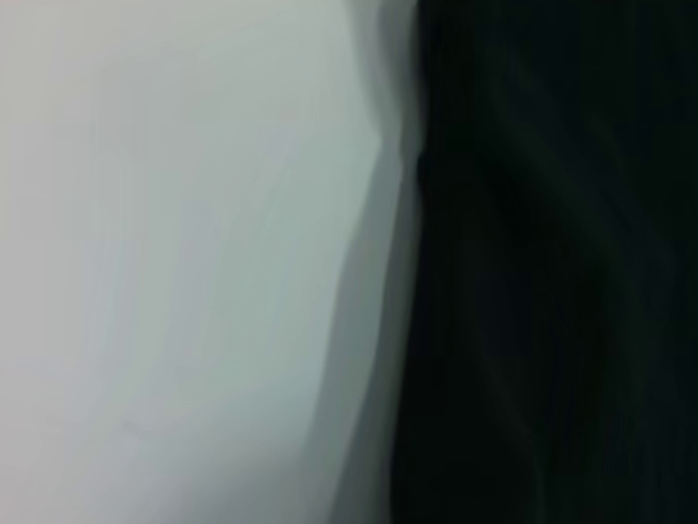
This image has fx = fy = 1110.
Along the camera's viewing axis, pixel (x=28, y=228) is 18.8 cm out.
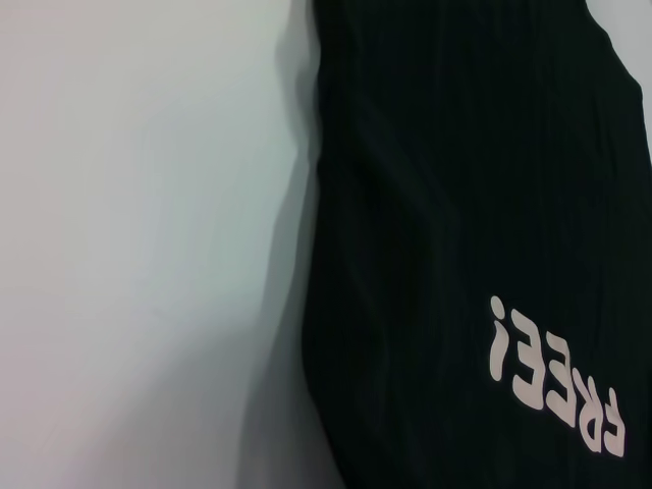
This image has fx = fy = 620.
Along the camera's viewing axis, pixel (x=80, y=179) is 18.3 cm out.
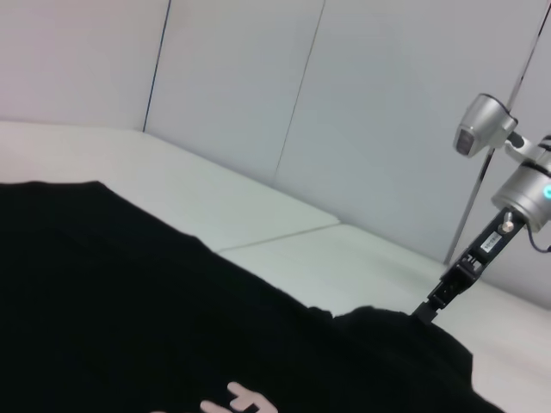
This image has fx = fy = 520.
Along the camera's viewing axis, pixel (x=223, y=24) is 111.9 cm out.
